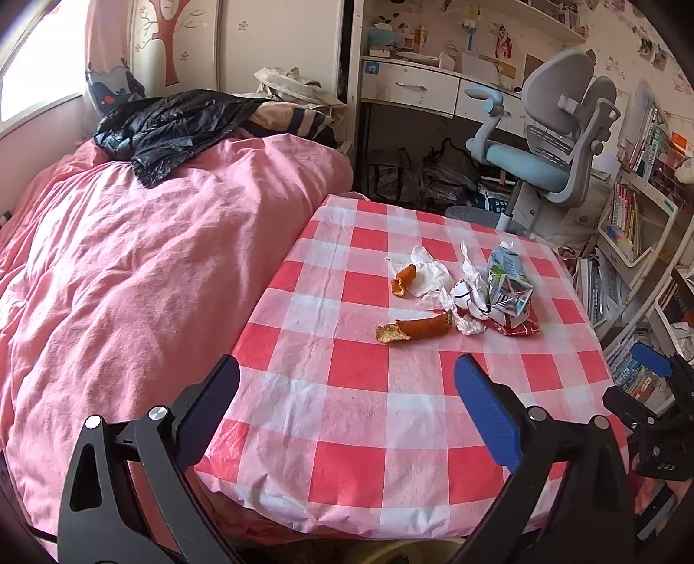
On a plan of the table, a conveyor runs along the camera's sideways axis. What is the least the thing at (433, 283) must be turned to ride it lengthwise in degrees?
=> 69°.
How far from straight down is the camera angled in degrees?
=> 48°.
